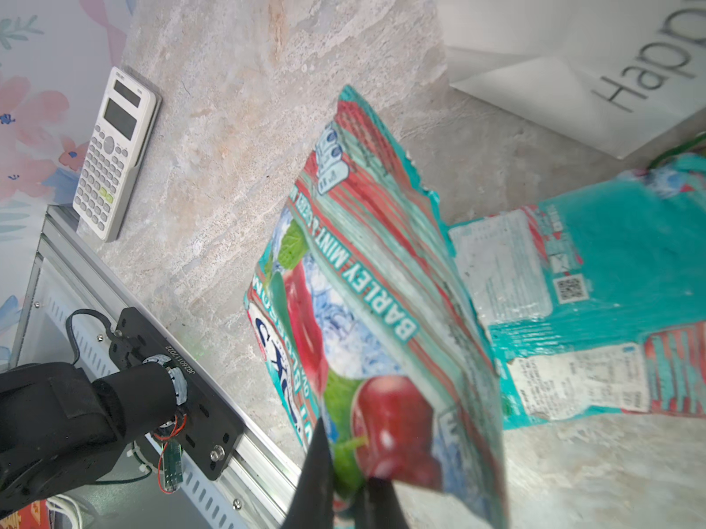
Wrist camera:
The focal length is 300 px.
Q: How far is the point at (39, 296) from me, looking through this camera? Roughly is fine.
A: I'd say 42 cm.
Q: What depth would a depth sensor at the camera report for the point at (515, 401)? Roughly is fine.
A: I'd say 18 cm.
Q: Now determine: the point at (633, 142) or the point at (336, 169), which is farther from the camera?
A: That would be the point at (633, 142).
Q: Can you tell me whether the point at (678, 52) or the point at (524, 375) is closer to the camera?
A: The point at (678, 52) sits closer.
Q: How far is the point at (678, 52) to the point at (524, 375)? Roughly is fine.
A: approx 14 cm
